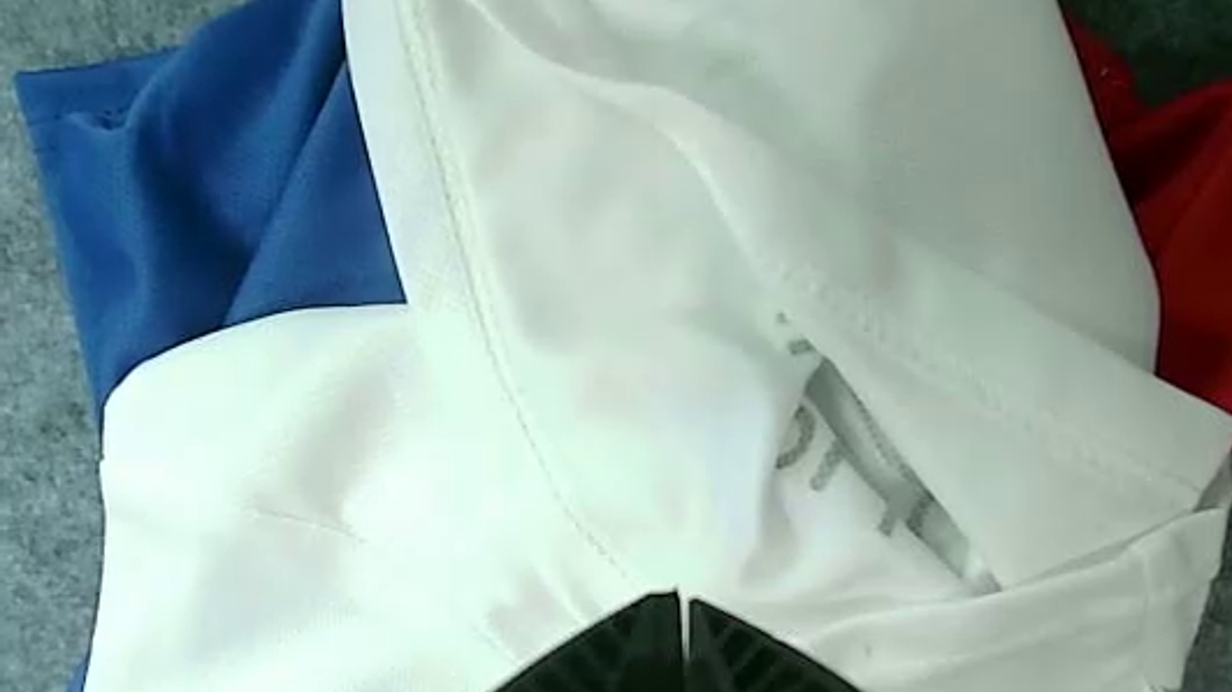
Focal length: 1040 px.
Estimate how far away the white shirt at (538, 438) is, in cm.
19.1
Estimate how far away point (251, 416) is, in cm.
19.8
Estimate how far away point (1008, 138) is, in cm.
17.0
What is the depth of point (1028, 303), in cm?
17.1
